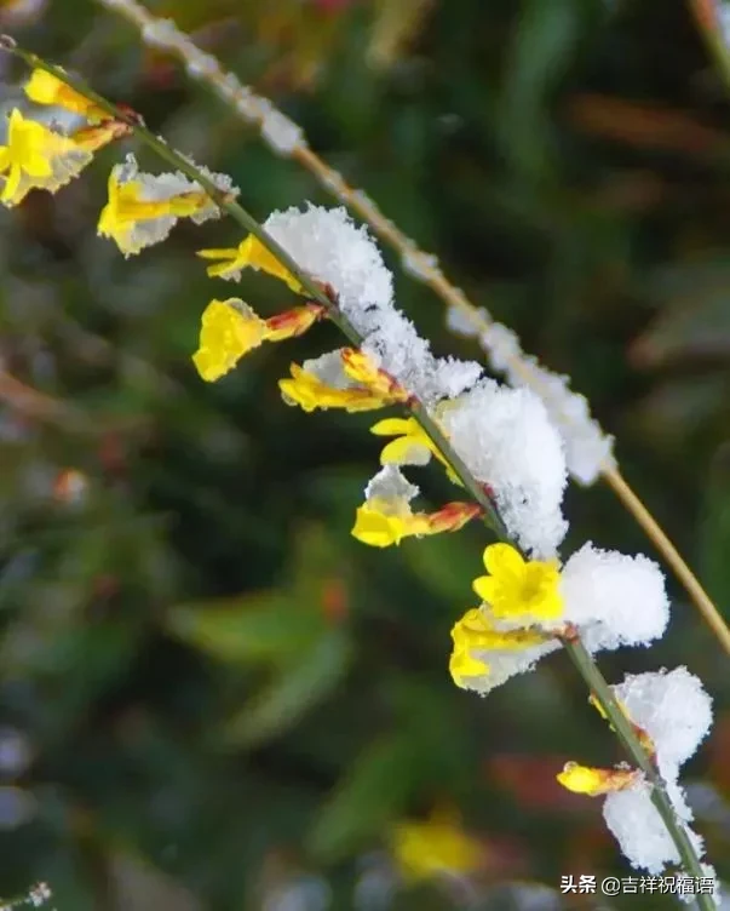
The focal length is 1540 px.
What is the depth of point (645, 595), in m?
0.331
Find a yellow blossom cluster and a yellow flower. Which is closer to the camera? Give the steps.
Yellow blossom cluster: pixel (505, 613), depth ≈ 29.5 cm
Yellow flower: pixel (343, 385), depth ≈ 32.9 cm
Depths: 29.5 < 32.9
Answer: yellow blossom cluster
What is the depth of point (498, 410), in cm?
33.1
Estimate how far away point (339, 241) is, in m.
0.341
